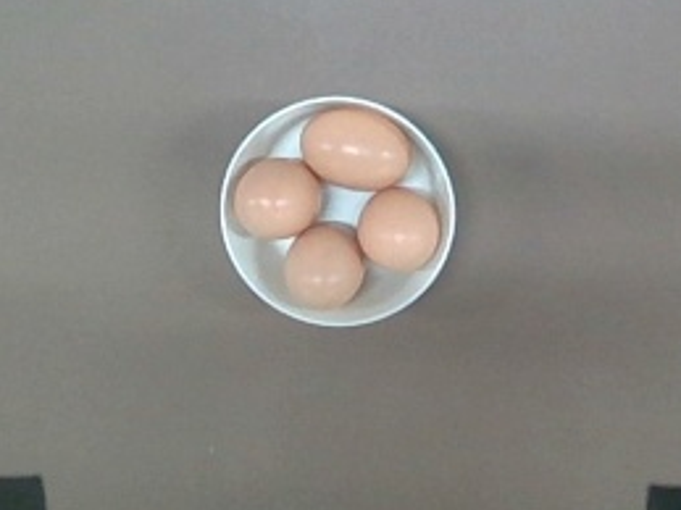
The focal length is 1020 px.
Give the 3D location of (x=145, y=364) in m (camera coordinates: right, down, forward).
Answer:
(-0.109, 0.060, 0.599)

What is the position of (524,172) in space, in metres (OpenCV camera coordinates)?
(0.101, -0.046, 0.549)

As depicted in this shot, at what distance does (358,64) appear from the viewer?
0.543 metres

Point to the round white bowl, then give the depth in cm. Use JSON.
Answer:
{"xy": [340, 208], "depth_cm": 55.8}

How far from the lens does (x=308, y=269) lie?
0.522m

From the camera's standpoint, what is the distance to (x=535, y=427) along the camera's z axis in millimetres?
586

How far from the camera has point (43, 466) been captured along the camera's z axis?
0.622 metres

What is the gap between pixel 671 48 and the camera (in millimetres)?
524

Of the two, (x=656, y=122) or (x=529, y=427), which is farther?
(x=529, y=427)

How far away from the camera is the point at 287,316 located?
22.99 inches

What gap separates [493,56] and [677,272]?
0.516ft

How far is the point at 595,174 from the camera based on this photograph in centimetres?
54.5

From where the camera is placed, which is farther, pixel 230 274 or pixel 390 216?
pixel 230 274

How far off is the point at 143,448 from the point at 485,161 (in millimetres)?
258

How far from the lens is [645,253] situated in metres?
0.554

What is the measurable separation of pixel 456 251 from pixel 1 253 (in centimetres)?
25.5

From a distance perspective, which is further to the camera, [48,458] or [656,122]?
[48,458]

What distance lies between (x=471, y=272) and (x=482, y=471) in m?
0.119
